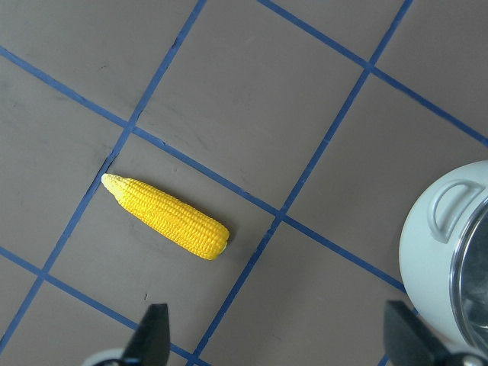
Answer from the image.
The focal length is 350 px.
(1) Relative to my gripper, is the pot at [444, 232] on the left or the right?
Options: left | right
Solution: right
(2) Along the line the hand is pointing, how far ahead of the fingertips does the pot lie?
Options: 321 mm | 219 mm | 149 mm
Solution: 219 mm
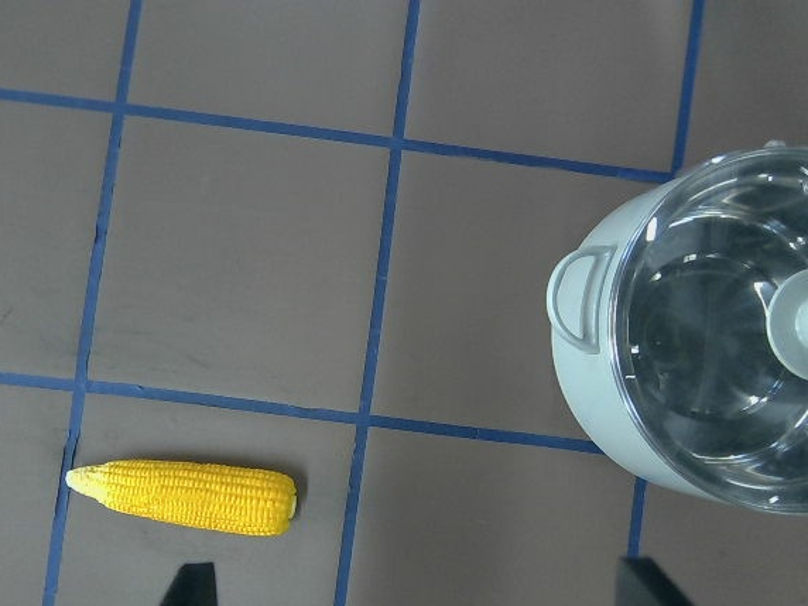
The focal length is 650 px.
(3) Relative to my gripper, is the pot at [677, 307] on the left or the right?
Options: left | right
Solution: right
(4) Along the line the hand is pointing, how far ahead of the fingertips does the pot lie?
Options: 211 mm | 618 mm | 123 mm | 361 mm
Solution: 361 mm
